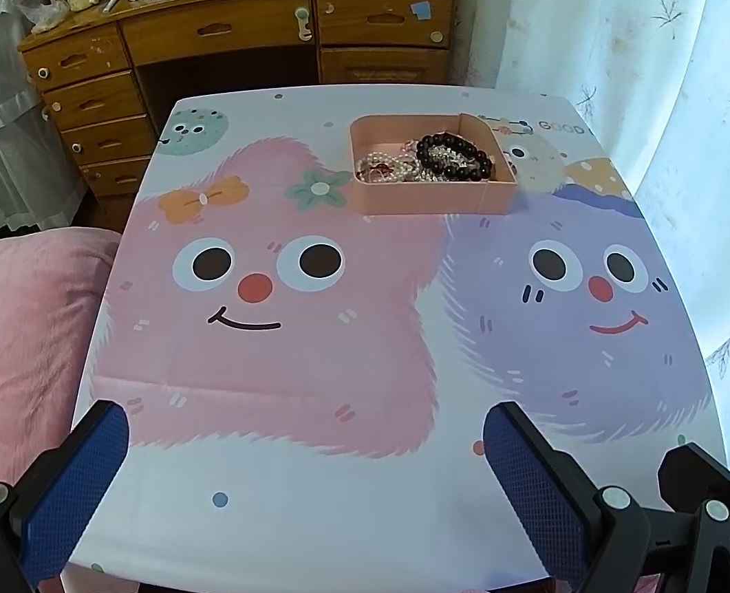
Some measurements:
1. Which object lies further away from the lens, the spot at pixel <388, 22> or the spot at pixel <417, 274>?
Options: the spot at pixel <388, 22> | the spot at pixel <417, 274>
the spot at pixel <388, 22>
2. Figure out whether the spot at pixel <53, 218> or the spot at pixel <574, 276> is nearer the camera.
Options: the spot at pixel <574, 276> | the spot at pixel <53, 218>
the spot at pixel <574, 276>
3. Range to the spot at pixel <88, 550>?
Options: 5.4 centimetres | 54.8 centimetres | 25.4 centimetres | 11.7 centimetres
25.4 centimetres
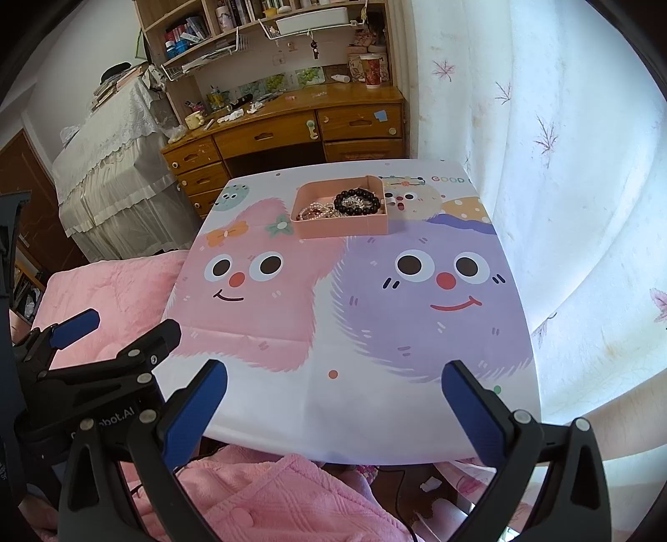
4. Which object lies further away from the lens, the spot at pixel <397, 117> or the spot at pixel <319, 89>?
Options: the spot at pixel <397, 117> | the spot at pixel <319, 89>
the spot at pixel <319, 89>
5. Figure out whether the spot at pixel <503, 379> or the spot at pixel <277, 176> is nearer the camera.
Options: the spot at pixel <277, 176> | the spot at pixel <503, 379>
the spot at pixel <503, 379>
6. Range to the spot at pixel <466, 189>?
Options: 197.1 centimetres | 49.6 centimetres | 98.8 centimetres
49.6 centimetres
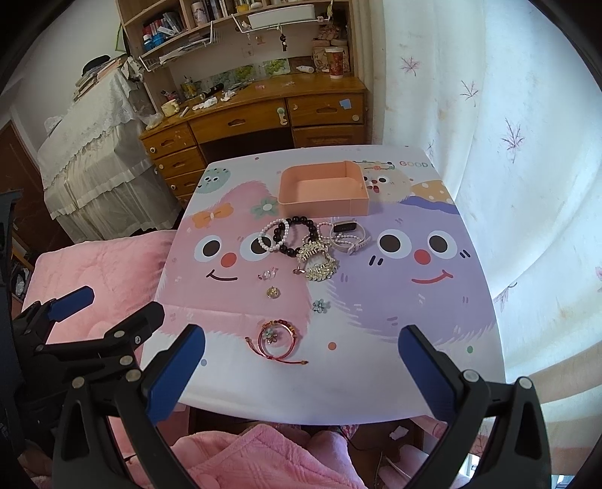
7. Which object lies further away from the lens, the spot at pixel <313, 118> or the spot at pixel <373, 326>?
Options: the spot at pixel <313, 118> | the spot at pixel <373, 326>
the spot at pixel <313, 118>
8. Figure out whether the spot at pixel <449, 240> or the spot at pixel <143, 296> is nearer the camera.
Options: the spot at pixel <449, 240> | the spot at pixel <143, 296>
the spot at pixel <449, 240>
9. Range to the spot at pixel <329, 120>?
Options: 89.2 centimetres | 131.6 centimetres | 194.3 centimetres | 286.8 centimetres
89.2 centimetres
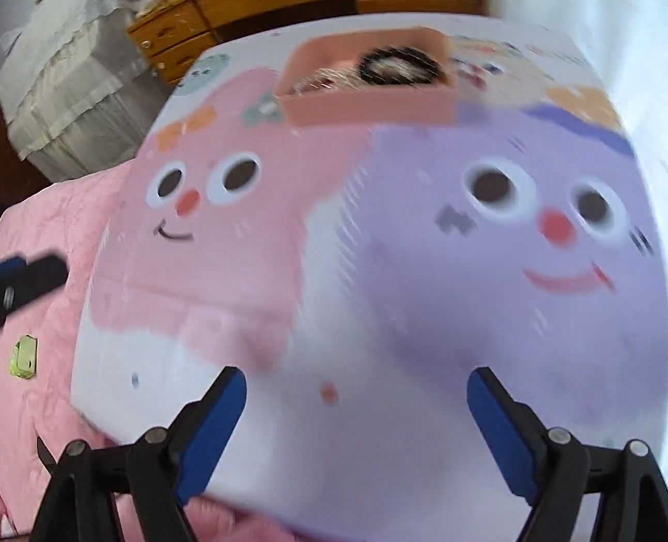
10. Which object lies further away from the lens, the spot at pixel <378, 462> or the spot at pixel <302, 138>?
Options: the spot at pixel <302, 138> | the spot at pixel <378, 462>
the spot at pixel <302, 138>
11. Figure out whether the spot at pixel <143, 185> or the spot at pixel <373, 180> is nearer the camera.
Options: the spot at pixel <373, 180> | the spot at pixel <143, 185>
the spot at pixel <373, 180>
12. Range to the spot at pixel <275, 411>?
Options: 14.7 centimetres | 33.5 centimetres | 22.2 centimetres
22.2 centimetres
